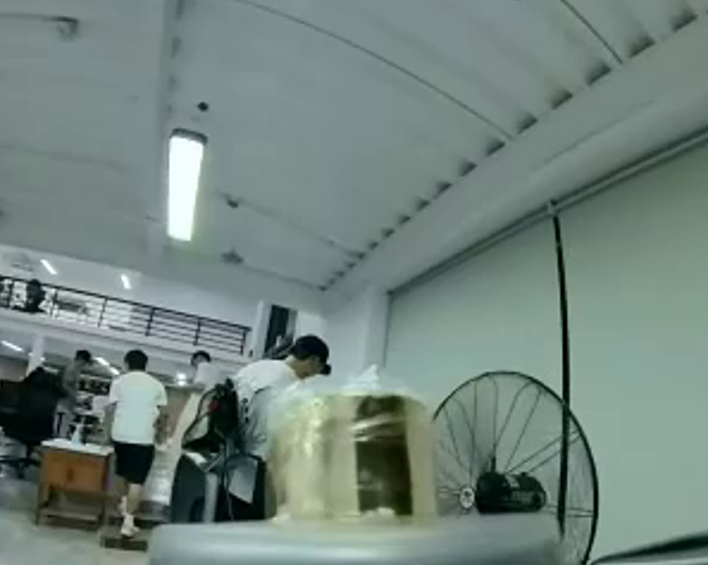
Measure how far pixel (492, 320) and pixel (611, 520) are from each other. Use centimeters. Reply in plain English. The vector from pixel (492, 320) to pixel (611, 520) has a length of 137.9 cm.
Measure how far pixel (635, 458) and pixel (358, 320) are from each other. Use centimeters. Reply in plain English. The vector from pixel (635, 458) to pixel (358, 320) has a length of 273.6 cm.
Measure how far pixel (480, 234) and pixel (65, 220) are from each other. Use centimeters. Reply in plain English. The vector from pixel (480, 234) to pixel (65, 220) has a length of 415.9 cm.
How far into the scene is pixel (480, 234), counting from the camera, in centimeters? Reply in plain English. In camera coordinates, pixel (480, 234) has a depth of 250.1 cm.
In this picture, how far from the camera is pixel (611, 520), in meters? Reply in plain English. From where the picture was taken, pixel (611, 520) is about 1.164 m away.
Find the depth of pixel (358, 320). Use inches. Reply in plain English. The camera is separated from pixel (358, 320) by 143.2 in.
